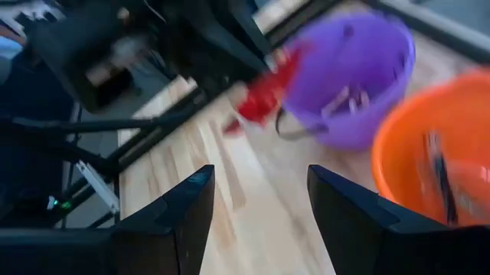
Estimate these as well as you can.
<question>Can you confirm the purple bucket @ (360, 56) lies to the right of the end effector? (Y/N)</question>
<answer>Y</answer>
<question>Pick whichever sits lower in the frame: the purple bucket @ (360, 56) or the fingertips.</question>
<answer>the fingertips</answer>
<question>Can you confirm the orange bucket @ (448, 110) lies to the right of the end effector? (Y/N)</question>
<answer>Y</answer>
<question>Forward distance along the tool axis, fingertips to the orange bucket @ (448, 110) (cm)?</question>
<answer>roughly 15.3 centimeters</answer>
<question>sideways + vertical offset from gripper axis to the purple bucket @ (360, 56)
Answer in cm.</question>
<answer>right: 17.1 centimeters and up: 3.5 centimeters</answer>
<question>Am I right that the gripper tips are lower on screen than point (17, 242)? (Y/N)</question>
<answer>N</answer>
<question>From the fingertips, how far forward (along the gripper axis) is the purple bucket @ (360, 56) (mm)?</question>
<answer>roughly 311 millimeters</answer>
